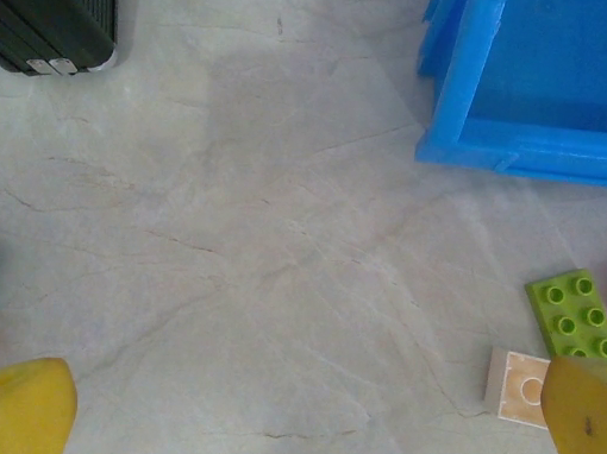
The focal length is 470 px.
**Question:** Say the depth of the spot at (141, 298).
(A) 13.9 cm (B) 46.5 cm (C) 7.6 cm (D) 25.4 cm
**Answer:** (D) 25.4 cm

**Question:** Work out how far the spot at (291, 221) is from the camera's viewpoint.
(A) 17.9 cm (B) 25.9 cm (C) 12.3 cm
**Answer:** (B) 25.9 cm

**Question:** So how far away from us is the spot at (76, 147) in this picture?
(A) 26.7 cm (B) 41.4 cm (C) 17.2 cm (D) 64.2 cm
**Answer:** (A) 26.7 cm

**Question:** the depth at the spot at (248, 320)?
(A) 25.2 cm (B) 38.0 cm
**Answer:** (A) 25.2 cm

**Question:** How far does the spot at (492, 55) lie from the point of view of this shot?
(A) 129.8 cm (B) 59.0 cm (C) 12.2 cm (D) 26.8 cm
**Answer:** (D) 26.8 cm

**Question:** Determine the distance from the spot at (141, 298) to the spot at (492, 55).
(A) 50.7 cm (B) 24.3 cm
**Answer:** (B) 24.3 cm

